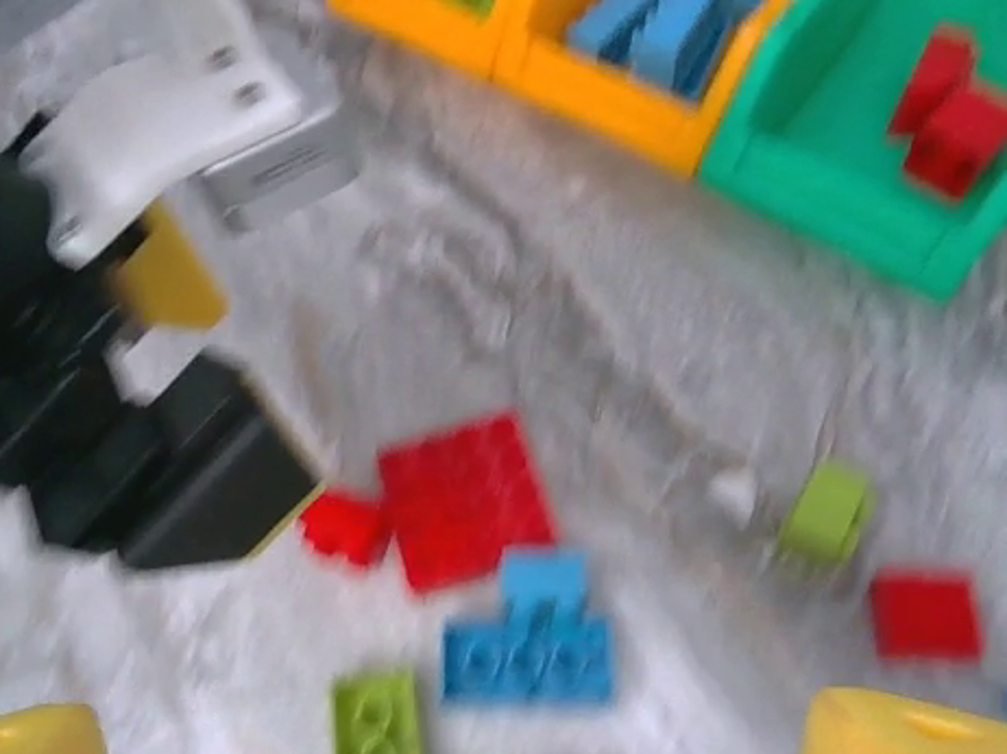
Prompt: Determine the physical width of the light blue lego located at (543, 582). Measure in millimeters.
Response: about 32 millimeters

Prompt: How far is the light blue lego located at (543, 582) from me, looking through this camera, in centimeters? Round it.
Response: about 32 centimeters

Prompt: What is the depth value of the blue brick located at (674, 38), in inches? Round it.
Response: about 16 inches

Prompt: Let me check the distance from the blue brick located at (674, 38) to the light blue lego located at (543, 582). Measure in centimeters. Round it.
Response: about 26 centimeters

